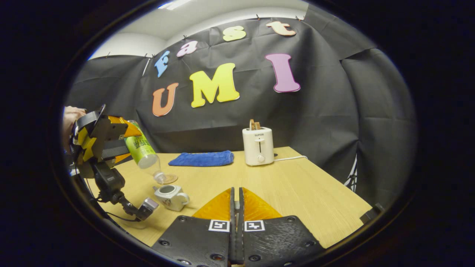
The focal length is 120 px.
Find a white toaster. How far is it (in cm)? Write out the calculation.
Location: (256, 137)
Edges: (244, 147), (273, 144)
Size in pixels = sqrt((273 - 244)**2 + (147 - 144)**2) = 29 px
Actual size ~ 12.0 cm
Depth = focal length * actual size / size in pixels = 120 * 12.0 / 29 = 49.7 cm
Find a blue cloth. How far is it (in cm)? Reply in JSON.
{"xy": [202, 160], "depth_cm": 58.0}
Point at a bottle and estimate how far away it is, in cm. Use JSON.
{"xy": [137, 152], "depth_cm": 19.2}
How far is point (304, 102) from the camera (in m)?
0.573
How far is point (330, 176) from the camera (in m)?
0.274
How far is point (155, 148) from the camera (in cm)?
90.0
